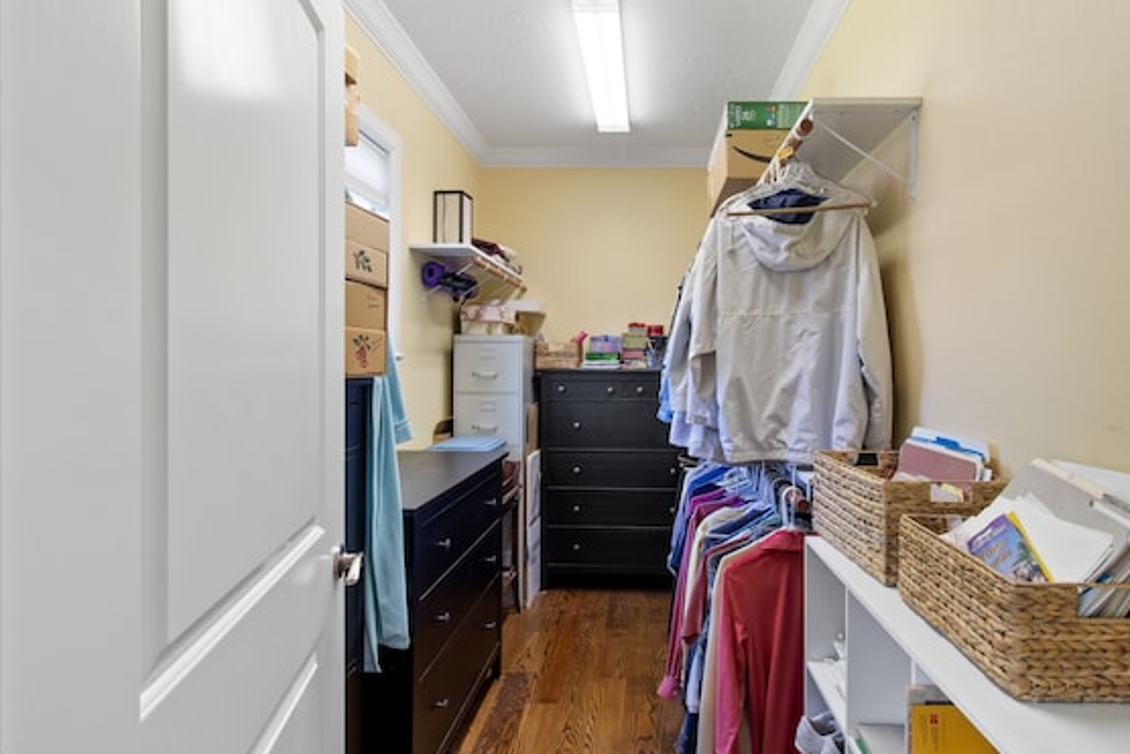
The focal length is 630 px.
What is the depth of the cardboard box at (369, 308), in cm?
147.0
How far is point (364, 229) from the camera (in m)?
1.476
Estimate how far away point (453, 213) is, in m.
3.373
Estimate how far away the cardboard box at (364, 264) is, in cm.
146.3
